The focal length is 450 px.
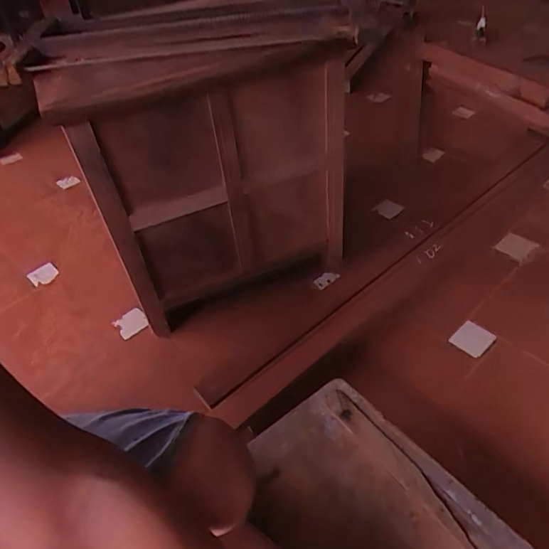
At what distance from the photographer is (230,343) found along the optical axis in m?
0.90

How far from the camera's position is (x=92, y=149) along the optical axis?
61.8 cm

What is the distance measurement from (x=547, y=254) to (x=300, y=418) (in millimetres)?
721

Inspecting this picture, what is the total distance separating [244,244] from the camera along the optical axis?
82.8 cm

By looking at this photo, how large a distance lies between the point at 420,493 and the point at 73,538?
413 mm

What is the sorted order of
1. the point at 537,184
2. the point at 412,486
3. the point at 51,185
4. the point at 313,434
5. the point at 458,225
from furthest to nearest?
the point at 51,185 → the point at 537,184 → the point at 458,225 → the point at 313,434 → the point at 412,486

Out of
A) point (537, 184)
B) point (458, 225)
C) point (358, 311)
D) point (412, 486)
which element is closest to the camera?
point (412, 486)

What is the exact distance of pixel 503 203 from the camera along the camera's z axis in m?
1.12

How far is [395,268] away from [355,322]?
0.14m

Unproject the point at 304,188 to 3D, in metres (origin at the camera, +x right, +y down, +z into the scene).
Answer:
(0.057, -0.162, 0.844)

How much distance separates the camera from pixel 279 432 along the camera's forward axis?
24.48 inches

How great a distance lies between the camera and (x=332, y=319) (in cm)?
89.3

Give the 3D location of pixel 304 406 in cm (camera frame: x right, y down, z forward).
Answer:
(4.2, 18.9, 64.5)

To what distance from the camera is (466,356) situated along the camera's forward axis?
0.83m

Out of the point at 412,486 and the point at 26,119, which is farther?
the point at 26,119

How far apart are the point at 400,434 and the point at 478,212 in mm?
681

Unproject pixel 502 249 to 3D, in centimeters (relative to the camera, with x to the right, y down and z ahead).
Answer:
(51.2, -5.5, 101.0)

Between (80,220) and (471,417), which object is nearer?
(471,417)

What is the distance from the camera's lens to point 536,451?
2.380ft

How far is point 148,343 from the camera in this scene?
0.89 metres

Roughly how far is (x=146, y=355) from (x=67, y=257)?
421 millimetres

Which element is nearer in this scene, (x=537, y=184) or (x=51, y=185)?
(x=537, y=184)

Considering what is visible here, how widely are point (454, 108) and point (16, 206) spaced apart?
4.714ft
